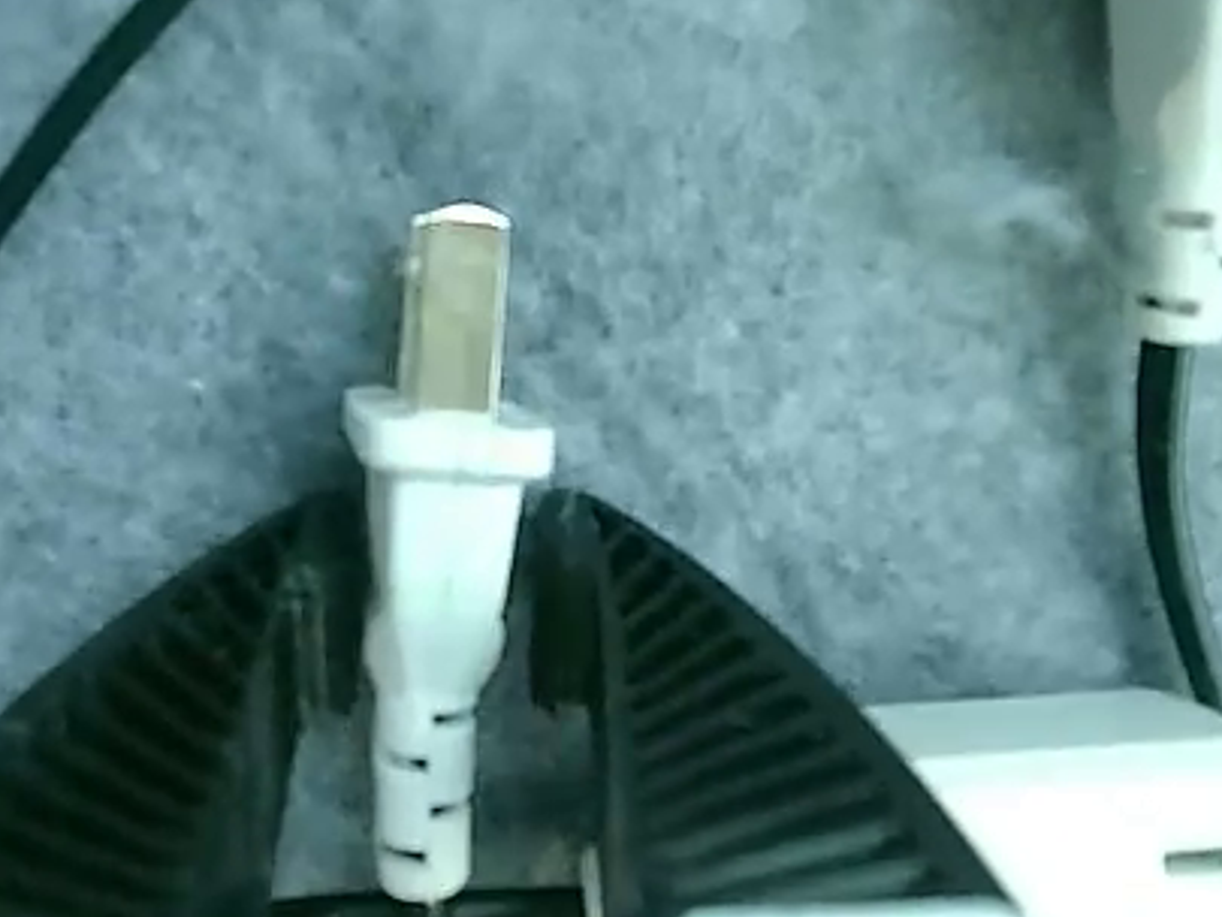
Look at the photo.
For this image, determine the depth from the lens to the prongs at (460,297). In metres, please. 0.106 metres.
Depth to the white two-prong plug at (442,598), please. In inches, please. About 4.2 inches from the camera.
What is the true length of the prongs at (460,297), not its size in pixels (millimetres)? 16 millimetres or so.
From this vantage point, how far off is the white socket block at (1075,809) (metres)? Maybe 0.106 metres.
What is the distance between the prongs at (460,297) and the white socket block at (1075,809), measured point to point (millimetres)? It's about 62 millimetres.
